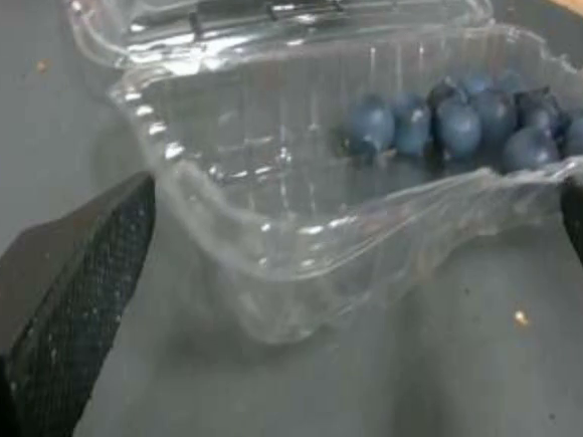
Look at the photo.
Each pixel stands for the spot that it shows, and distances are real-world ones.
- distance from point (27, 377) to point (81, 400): 1.8 cm
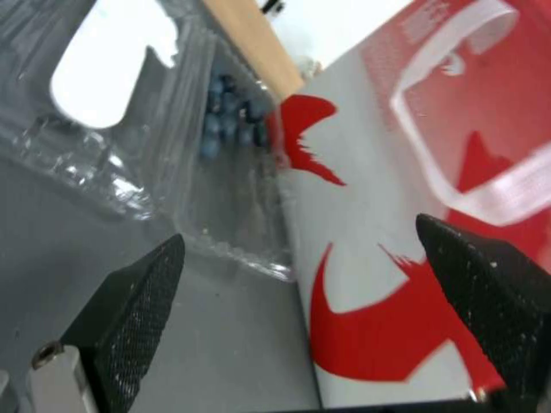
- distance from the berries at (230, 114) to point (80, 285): 20.8 cm
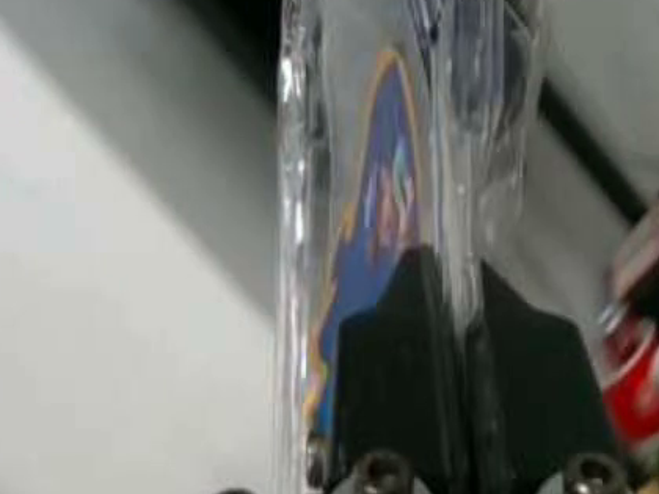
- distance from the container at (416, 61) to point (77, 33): 70.7 cm
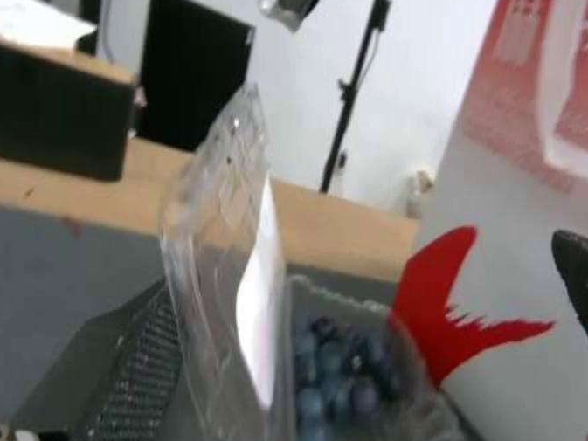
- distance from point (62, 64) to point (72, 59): 1.1 cm
